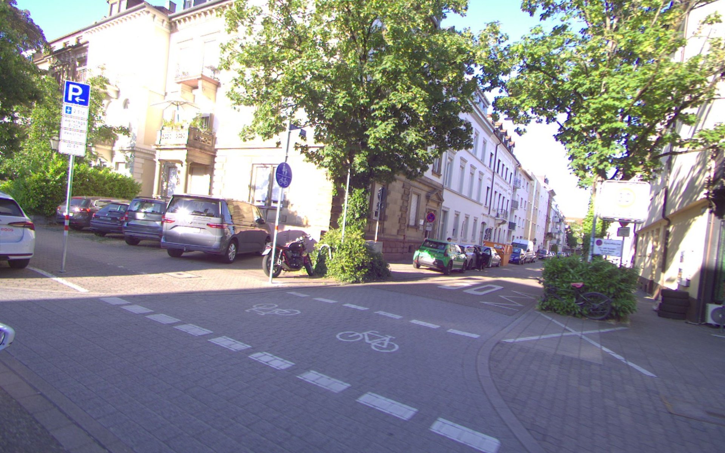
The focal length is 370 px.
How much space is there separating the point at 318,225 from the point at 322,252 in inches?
154

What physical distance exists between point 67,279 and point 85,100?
3.35 m

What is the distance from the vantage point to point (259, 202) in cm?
1832

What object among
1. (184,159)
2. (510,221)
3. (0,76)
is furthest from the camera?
(510,221)

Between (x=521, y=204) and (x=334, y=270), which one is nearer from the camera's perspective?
(x=334, y=270)

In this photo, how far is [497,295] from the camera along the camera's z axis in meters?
12.0

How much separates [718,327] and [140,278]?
14.0 meters

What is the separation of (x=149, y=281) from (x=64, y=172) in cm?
1378

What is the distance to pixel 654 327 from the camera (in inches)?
351

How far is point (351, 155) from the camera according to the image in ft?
42.2

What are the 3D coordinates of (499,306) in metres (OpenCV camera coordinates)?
(3.47, 1.73, 9.53)

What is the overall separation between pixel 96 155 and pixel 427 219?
63.5 feet

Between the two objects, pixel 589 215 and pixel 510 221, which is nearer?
pixel 589 215

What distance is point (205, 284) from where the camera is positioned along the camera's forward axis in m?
7.83

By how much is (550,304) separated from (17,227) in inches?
445

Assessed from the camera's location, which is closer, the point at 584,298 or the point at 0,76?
the point at 584,298

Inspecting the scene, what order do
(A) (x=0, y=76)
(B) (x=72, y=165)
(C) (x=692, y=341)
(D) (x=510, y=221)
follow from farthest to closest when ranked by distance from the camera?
1. (D) (x=510, y=221)
2. (B) (x=72, y=165)
3. (A) (x=0, y=76)
4. (C) (x=692, y=341)

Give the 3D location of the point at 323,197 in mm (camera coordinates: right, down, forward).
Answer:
(-1661, -1569, 15359)

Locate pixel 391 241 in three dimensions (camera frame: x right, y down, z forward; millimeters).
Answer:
(1432, 235, 19797)

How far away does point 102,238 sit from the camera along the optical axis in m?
14.5

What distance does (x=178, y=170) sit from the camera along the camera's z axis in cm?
2334

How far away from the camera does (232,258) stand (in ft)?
36.5

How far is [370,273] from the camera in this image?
39.6 feet
